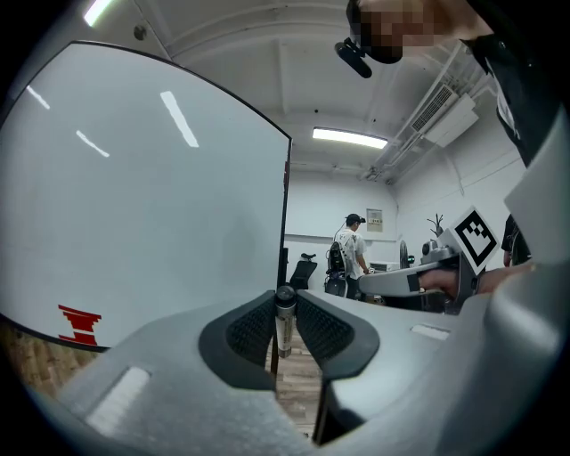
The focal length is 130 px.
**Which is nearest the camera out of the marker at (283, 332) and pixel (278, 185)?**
The marker at (283, 332)

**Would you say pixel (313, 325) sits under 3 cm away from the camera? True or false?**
False

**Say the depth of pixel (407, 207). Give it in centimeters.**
270.3 cm

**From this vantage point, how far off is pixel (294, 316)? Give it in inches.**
3.8 in

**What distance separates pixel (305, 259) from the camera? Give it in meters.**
3.033 m

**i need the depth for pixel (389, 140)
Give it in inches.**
82.1 in

